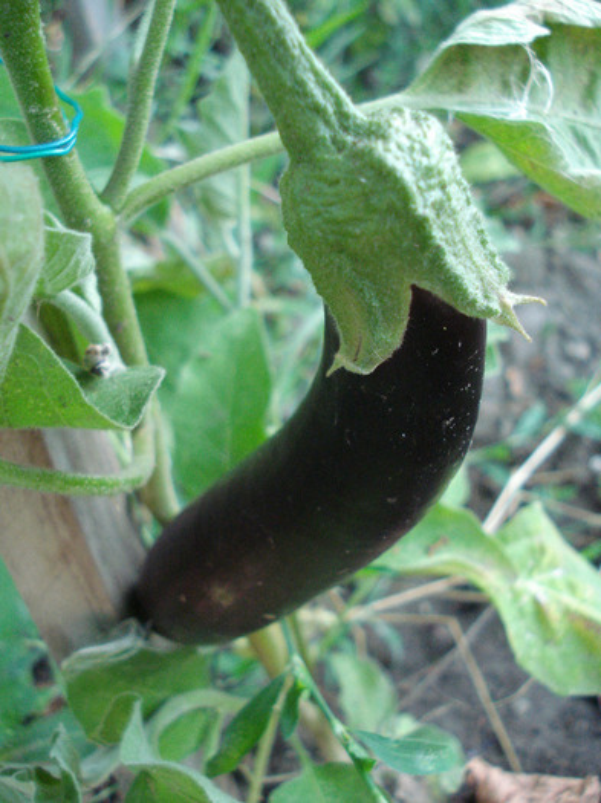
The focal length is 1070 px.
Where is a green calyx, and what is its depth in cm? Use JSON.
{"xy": [390, 233], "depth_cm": 28.8}
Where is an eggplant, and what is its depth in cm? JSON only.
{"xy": [321, 485], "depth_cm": 36.3}
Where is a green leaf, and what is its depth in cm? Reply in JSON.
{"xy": [208, 383], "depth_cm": 50.7}
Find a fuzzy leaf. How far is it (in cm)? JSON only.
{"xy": [127, 682], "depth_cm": 44.1}
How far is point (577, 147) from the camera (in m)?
0.393
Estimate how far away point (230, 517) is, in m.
0.403
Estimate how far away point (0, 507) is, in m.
0.397
